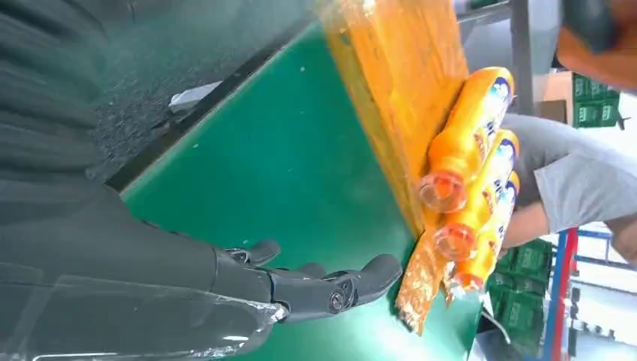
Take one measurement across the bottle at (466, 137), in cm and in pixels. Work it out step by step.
True size ≈ 7.7 cm
Edges: (445, 127), (490, 149)
Apparent size = √((490 - 445)² + (149 - 127)²) = 50 px
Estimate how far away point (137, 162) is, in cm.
18.9
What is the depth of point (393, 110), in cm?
39.1
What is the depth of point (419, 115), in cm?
44.4
